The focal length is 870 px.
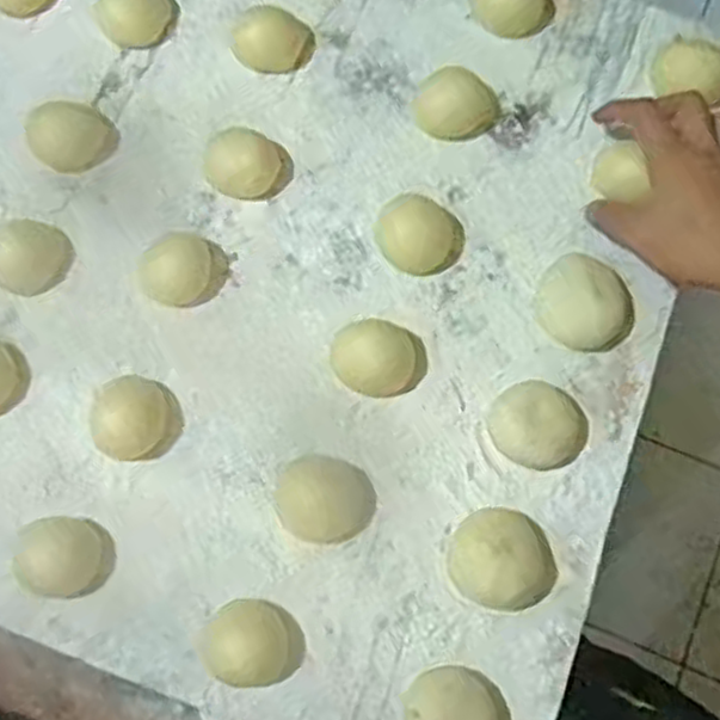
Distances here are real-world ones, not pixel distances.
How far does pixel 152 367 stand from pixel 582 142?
0.345 m

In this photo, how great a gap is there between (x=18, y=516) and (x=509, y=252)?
0.374m

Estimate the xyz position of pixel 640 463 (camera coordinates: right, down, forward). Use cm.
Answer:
(45.6, 16.9, 141.9)

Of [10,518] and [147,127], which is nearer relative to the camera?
[10,518]

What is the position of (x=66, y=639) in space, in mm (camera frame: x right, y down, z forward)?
(-181, 173, 535)

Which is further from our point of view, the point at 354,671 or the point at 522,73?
the point at 522,73

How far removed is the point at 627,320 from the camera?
0.569m

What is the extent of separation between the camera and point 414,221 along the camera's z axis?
1.980ft

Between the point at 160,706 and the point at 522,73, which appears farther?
the point at 522,73

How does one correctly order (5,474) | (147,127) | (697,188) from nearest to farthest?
(697,188) < (5,474) < (147,127)

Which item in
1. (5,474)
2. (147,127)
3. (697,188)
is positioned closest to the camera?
(697,188)

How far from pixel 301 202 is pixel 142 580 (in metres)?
0.277

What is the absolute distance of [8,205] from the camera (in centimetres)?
61.4

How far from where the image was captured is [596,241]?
60.5 cm

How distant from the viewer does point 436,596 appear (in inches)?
21.21

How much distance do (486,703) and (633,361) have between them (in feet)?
0.784

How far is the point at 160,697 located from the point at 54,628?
0.079 metres

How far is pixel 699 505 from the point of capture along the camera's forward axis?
1400 mm

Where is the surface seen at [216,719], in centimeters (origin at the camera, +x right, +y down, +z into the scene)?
(-8.7, 21.9, 53.0)

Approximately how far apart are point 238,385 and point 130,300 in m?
0.096

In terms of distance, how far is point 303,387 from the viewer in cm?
57.5

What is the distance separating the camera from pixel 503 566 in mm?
518

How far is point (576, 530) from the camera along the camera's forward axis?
1.821 feet
